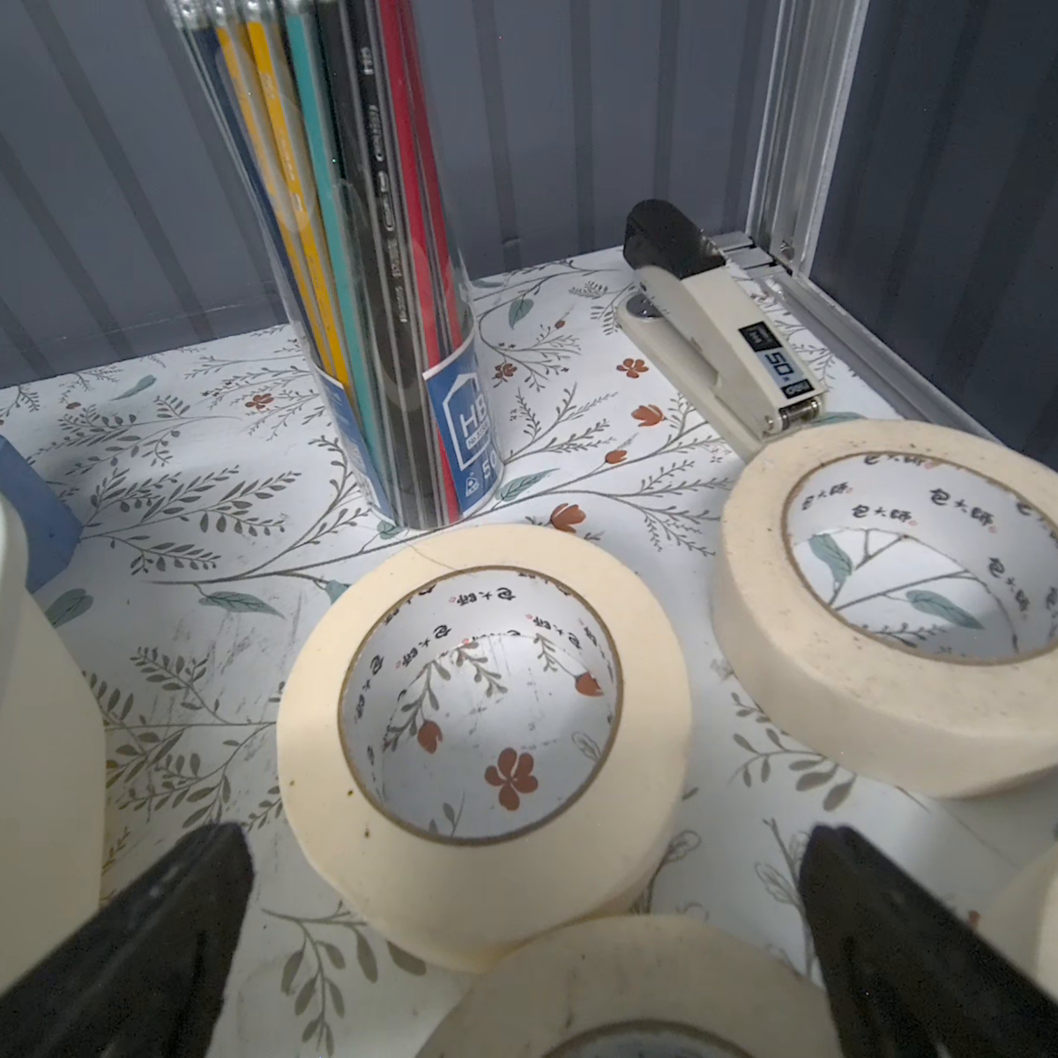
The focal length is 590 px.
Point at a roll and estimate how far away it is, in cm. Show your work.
Position in the image: (941, 607)
Edge pixels: (852, 769), (1011, 451)
Size in the image = sqrt((1011 - 852)**2 + (769 - 451)**2) = 356 px
Real size ~ 11.7 cm
Distance from the camera = focal length * real size / size in the image = 590 * 11.7 / 356 = 19.4 cm
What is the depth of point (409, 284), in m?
0.200
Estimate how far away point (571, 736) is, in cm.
19.6
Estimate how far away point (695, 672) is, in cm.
20.7
